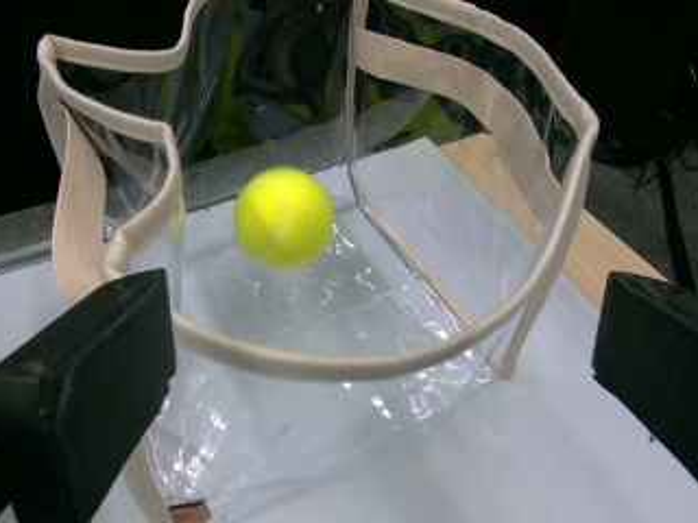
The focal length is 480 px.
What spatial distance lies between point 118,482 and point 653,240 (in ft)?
4.668

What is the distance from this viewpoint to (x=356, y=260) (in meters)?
0.406

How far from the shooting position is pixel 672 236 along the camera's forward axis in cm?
130.0

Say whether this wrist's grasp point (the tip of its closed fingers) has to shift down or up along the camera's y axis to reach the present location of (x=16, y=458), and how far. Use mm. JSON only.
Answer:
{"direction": "down", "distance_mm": 18}

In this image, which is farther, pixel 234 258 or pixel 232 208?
pixel 232 208

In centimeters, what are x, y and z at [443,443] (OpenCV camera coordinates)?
(6.2, 11.9, 31.0)

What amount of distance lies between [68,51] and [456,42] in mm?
205

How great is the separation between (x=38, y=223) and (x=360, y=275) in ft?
4.017

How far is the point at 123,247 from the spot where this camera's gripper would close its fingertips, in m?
0.080

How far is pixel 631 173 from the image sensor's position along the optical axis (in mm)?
1475

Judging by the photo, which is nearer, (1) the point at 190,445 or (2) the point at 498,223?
(1) the point at 190,445

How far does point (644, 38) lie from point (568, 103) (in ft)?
4.703

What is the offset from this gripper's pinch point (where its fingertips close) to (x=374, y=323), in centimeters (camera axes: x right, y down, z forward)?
(1.2, 4.2, 25.5)

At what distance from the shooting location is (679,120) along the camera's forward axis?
4.741 feet

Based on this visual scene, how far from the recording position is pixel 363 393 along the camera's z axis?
33.1 centimetres

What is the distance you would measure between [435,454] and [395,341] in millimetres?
85

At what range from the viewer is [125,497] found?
285 mm

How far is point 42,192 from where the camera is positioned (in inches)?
48.13

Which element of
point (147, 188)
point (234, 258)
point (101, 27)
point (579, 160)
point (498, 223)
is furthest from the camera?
point (101, 27)

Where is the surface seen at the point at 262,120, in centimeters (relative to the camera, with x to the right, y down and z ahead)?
(-6.7, -11.0, 36.9)

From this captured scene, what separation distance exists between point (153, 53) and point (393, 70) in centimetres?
14.5

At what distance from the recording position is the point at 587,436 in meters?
0.314

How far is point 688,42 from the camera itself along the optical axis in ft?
4.089

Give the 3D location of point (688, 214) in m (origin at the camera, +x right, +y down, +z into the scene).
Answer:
(0.974, -0.135, 1.362)

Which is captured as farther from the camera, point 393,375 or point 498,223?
point 498,223

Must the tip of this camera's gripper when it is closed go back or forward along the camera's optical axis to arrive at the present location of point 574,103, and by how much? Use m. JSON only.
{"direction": "forward", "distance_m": 0.083}

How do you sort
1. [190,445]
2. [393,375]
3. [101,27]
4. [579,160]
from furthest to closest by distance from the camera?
[101,27] > [190,445] > [579,160] > [393,375]
